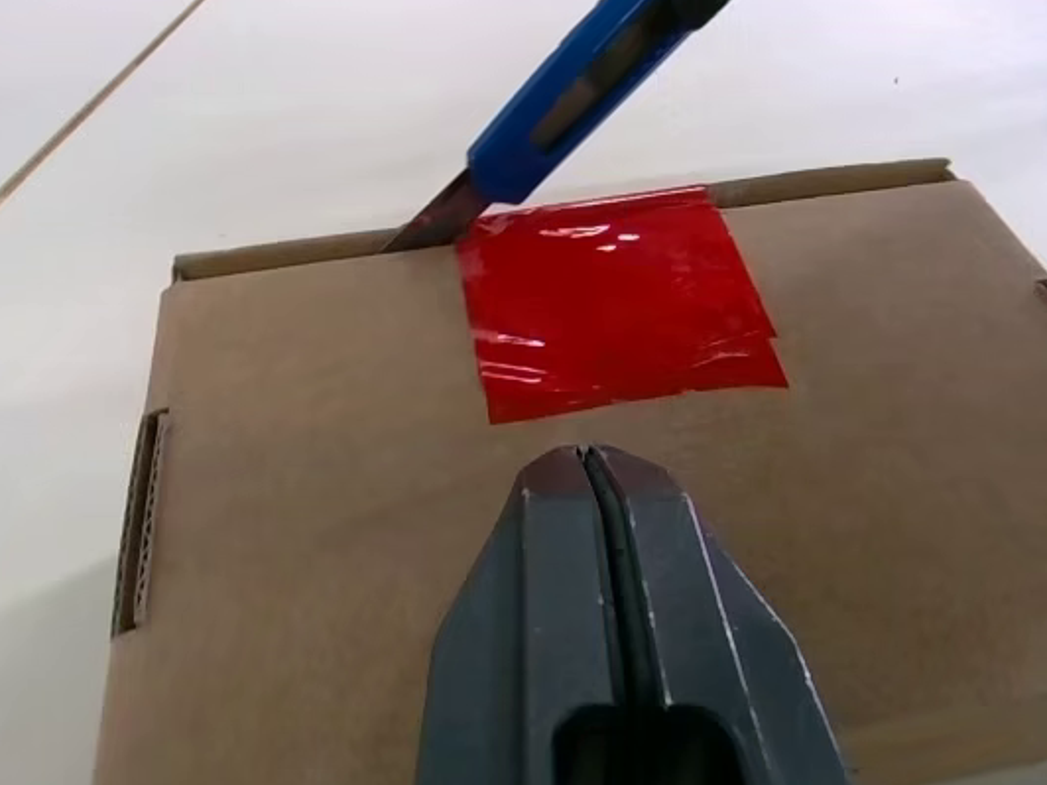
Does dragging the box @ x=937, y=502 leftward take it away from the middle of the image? no
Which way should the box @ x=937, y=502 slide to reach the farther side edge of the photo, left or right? left
